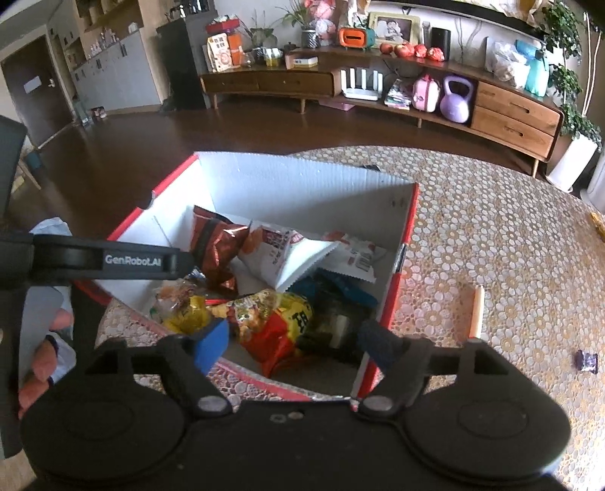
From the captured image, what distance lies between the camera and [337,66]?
146.5 centimetres

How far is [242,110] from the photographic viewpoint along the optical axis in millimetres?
1949

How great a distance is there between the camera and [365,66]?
55.72 inches

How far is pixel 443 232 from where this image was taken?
0.34 m

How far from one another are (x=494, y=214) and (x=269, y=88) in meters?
1.80

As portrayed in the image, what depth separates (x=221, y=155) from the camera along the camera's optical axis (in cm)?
32.4

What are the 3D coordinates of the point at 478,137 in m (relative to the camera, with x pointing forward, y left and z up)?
(1.397, -1.156, 0.761)

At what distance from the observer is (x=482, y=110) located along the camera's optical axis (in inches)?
42.70

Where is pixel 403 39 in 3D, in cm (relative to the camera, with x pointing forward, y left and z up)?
(124.4, -65.4, 133.6)

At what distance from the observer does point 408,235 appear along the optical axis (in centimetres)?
20.3

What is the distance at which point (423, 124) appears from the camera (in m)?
1.52

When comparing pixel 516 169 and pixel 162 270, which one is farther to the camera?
pixel 516 169

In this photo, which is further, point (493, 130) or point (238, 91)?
point (238, 91)

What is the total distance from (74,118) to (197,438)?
554.0cm

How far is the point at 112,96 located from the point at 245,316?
3.93 m

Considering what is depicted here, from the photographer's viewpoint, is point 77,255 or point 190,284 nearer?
point 77,255

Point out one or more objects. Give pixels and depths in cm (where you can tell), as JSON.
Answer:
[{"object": "patterned tablecloth", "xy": [503, 242], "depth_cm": 32.0}, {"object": "yellow-red packet", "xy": [278, 321], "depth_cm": 20.7}, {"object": "stick snack", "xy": [478, 312], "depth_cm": 25.3}, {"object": "brown foil bag", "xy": [212, 246], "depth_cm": 28.9}, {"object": "white packet", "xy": [282, 257], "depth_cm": 24.9}, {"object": "small dark wrapped candy", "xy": [587, 361]}]

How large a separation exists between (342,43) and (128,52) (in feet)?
7.38
